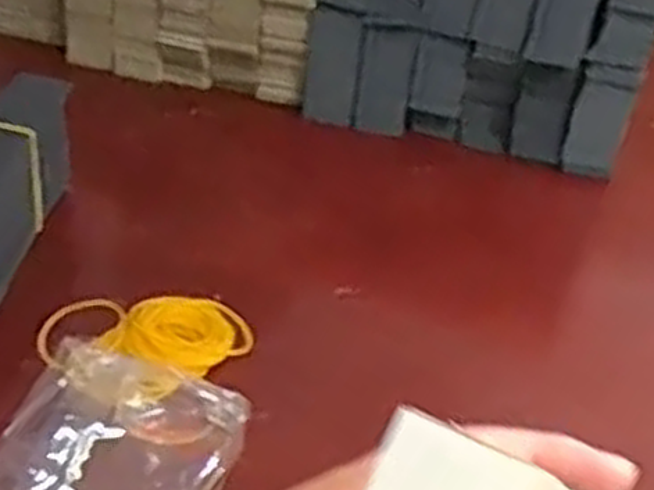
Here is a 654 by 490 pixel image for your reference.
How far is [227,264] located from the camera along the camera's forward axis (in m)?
0.698

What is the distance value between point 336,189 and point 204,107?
99 millimetres

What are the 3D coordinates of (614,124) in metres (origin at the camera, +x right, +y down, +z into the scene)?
(0.172, -0.071, 0.700)

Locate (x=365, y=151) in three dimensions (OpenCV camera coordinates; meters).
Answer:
(0.024, -0.059, 0.732)

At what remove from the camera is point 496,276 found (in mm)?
727

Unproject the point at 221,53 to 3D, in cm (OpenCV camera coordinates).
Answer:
(-6.9, -12.3, 73.9)

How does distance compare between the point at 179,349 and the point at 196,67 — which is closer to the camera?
the point at 179,349

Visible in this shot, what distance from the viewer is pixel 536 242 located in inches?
28.75

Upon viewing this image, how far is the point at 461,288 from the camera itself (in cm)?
72.4

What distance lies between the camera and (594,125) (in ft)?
2.300

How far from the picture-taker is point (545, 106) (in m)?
0.702

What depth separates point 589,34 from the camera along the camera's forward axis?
0.674m

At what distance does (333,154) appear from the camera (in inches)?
28.73

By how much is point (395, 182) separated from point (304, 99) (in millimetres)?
78

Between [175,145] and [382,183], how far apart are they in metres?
0.135

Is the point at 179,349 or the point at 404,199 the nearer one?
the point at 179,349

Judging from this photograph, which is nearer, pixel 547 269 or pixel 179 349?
pixel 179 349

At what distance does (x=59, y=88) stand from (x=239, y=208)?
0.153 metres

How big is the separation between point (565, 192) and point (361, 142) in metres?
0.133

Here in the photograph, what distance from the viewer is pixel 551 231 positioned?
730mm

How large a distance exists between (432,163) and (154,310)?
24.9 centimetres
